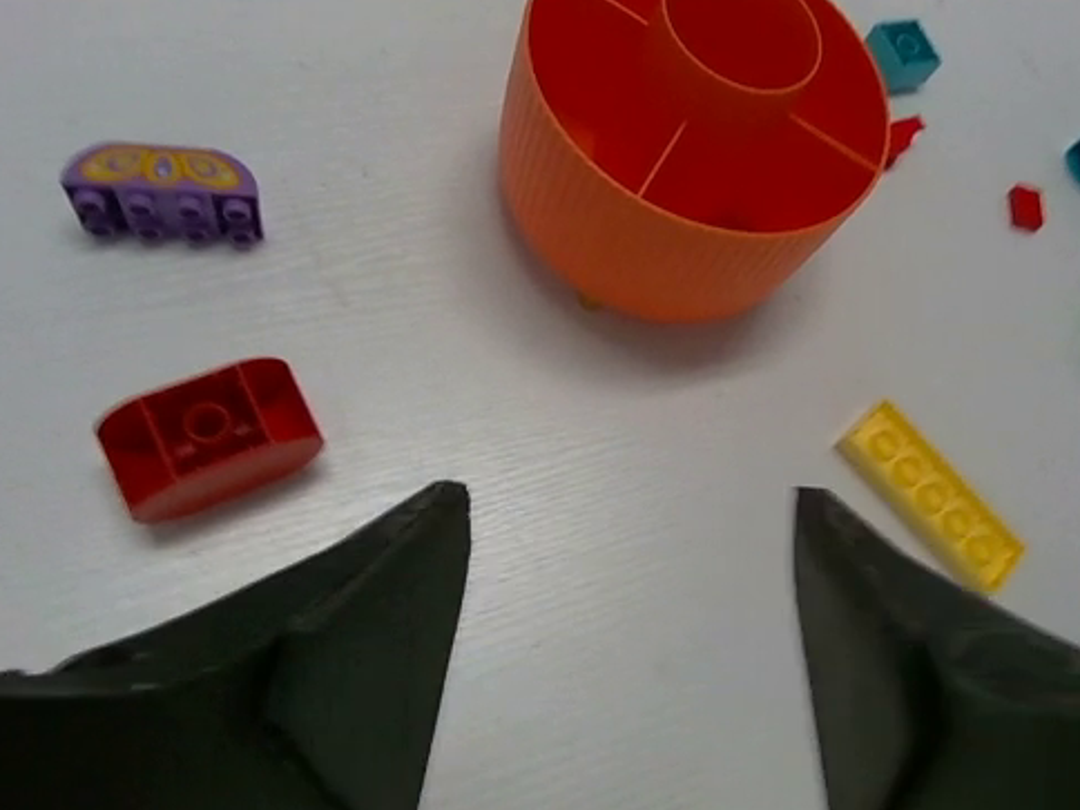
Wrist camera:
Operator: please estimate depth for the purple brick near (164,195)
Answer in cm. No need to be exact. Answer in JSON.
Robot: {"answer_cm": 31}
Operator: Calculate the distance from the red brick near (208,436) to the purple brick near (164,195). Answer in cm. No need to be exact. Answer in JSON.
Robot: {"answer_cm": 10}
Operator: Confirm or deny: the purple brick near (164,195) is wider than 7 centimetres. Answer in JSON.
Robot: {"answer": false}
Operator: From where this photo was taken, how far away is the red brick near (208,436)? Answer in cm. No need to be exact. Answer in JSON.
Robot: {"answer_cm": 28}
